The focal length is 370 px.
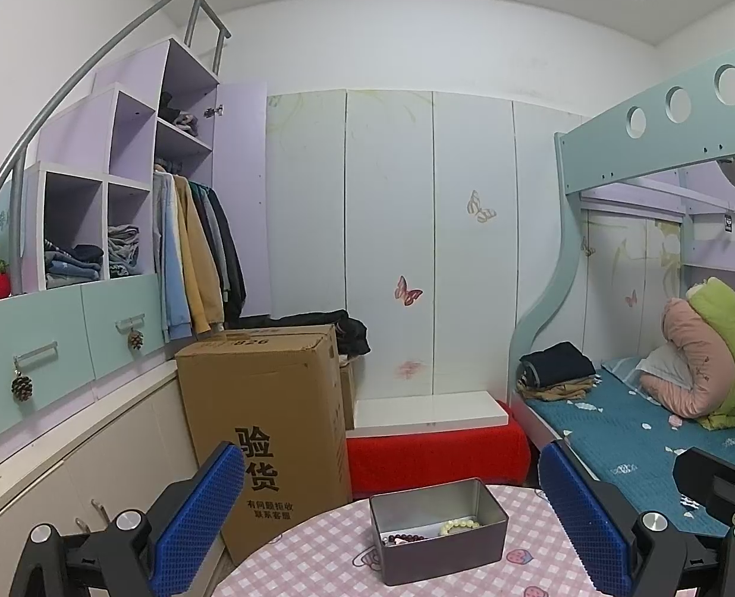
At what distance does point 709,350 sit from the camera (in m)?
0.973

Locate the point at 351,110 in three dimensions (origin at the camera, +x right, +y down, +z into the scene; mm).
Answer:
(-87, -889, 1577)

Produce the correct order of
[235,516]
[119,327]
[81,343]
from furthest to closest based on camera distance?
[235,516] > [119,327] > [81,343]

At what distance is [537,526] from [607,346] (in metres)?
1.662

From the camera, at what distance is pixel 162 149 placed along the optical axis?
1.288m

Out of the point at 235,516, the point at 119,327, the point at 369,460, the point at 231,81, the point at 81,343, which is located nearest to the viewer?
the point at 81,343

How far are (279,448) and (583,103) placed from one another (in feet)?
7.001

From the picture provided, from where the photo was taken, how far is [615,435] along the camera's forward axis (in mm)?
1037

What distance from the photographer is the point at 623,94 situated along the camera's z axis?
1.515 metres

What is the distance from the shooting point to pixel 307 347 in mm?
943

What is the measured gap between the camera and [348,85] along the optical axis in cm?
156.5

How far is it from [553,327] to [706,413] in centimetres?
88.0

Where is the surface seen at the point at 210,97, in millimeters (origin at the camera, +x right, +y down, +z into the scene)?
(-763, -983, 1468)

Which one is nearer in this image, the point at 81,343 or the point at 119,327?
the point at 81,343

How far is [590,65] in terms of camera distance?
59.22 inches

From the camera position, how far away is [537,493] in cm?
44.4

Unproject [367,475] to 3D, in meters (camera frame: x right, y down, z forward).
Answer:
(-0.007, 0.710, 1.363)

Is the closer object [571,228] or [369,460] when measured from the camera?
[369,460]

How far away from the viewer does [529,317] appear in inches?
64.64

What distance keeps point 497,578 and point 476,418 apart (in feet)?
3.794

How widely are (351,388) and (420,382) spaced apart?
0.410 m

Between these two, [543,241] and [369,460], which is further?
[543,241]

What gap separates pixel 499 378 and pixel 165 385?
147.0 centimetres
